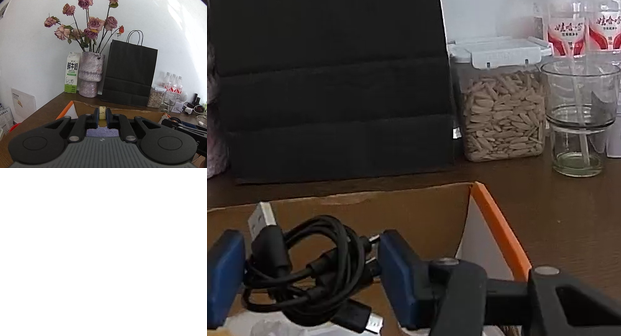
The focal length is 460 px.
Q: depth from camera for the seed jar at 501,105
A: Maybe 0.495 m.
Q: From where the camera is, is the point at 393,273 the more distant one compared to the point at 256,98? (Y/N)
A: N
Q: Tell me the distance between the camera and the point at 308,166.
A: Close to 0.504 m.
Q: How far from the camera would you say the point at 425,236 is?
A: Around 0.315 m.
